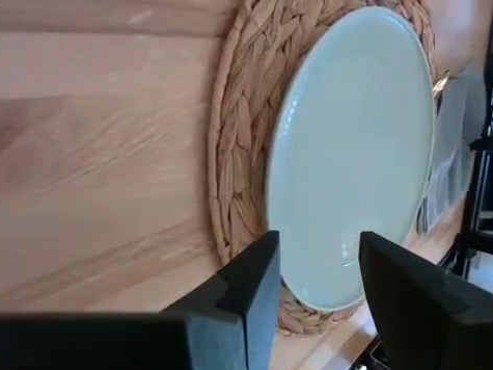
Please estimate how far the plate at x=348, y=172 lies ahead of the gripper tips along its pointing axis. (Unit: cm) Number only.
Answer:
20.1
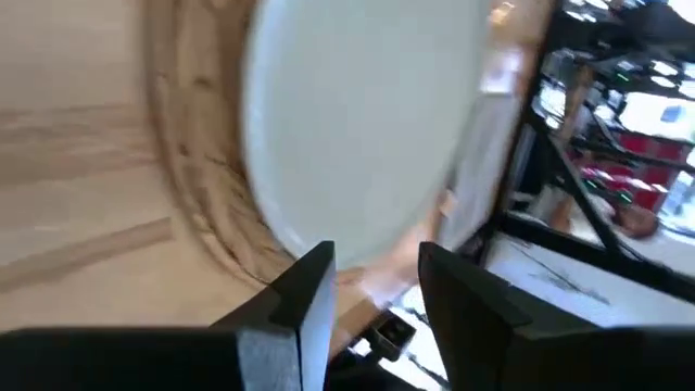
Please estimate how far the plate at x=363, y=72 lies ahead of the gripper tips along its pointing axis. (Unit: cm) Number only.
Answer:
15.5
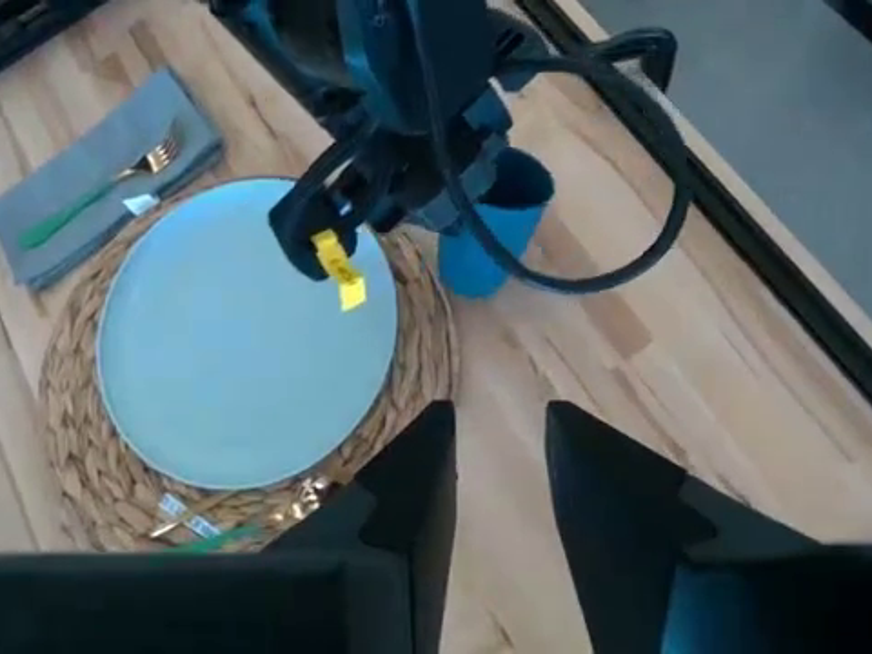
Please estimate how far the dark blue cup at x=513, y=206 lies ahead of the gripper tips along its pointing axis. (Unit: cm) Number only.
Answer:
33.2
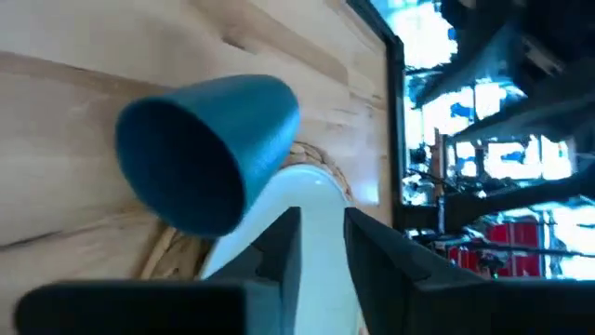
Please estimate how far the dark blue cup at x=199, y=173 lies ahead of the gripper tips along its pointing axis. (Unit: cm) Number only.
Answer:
5.5
